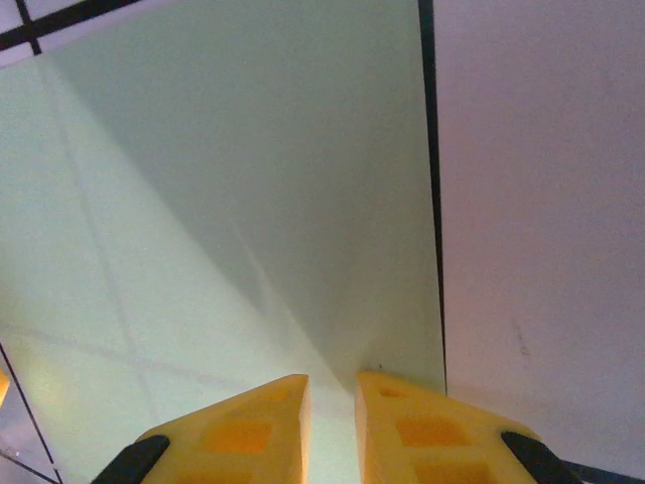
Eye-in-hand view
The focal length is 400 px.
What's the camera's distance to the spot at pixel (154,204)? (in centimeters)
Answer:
10.3 cm
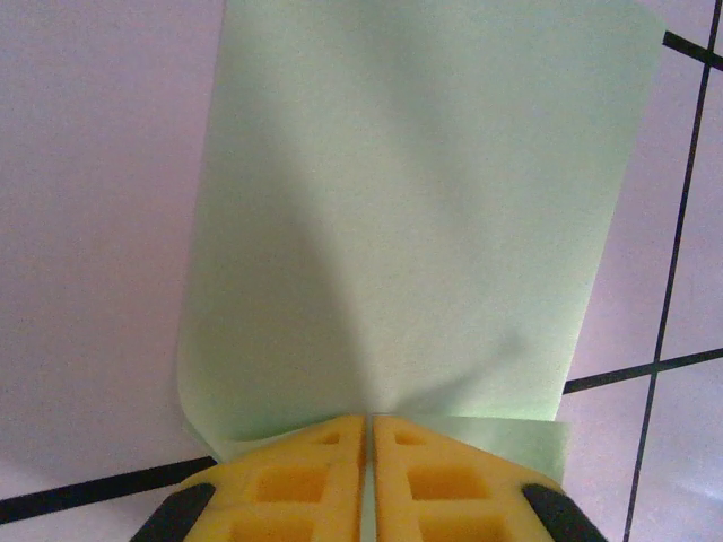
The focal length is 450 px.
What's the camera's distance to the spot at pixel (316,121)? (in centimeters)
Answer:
7.8 cm
